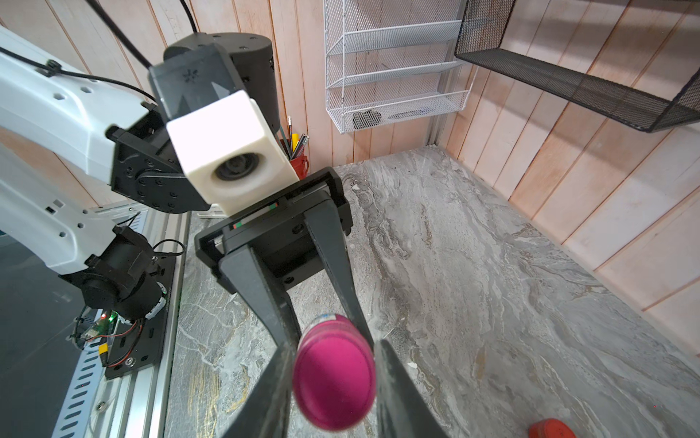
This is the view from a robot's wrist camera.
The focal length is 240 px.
Please say distance from gripper finger tip until the pink lid @ column 334, row 365. Answer in a sentence. -> The straight-line distance between the gripper tips and the pink lid @ column 334, row 365 is 0.7 centimeters.
